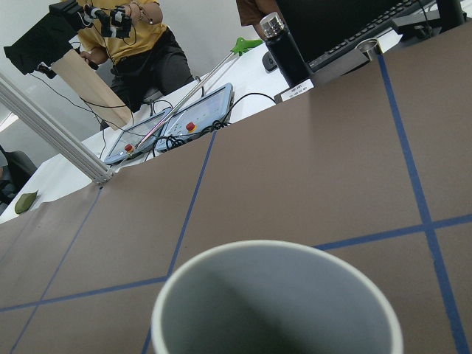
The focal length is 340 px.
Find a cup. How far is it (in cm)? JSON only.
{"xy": [264, 295], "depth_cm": 16.2}
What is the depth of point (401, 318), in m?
0.339
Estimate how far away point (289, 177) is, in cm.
57.8
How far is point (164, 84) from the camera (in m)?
1.785
